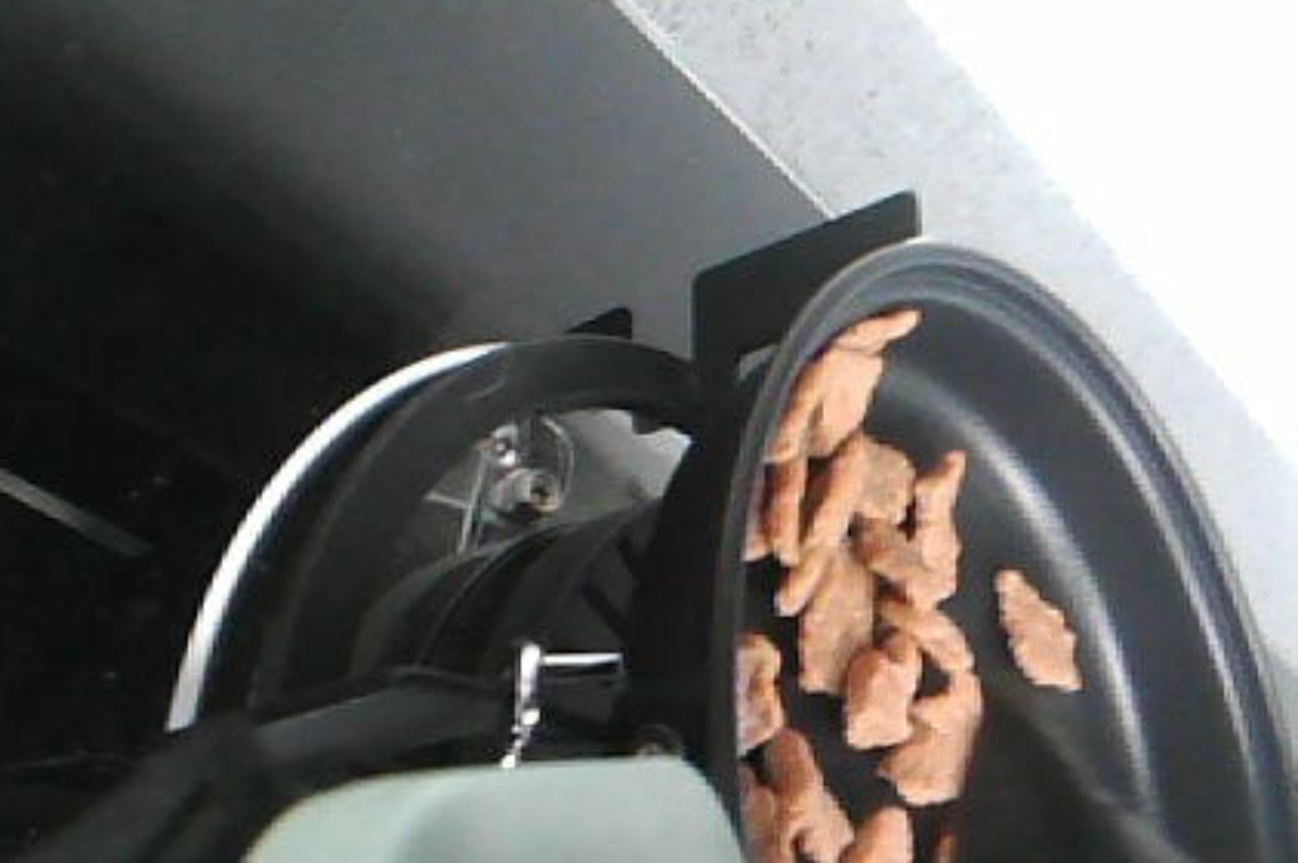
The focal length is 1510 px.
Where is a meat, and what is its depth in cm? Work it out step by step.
Pixel: (1037, 627)
Edges: (1021, 573), (1056, 688)
Span in pixels = √((1056 - 1021)² + (688 - 573)²) = 120 px
Physical span ≈ 2.2 cm
Depth = focal length · physical span / span in pixels = 1510 · 2.2 / 120 = 27.7 cm
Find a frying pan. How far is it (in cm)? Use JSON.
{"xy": [1077, 497], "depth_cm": 27.3}
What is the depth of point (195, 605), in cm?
21.8
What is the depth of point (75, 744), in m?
0.200
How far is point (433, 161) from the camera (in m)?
0.278
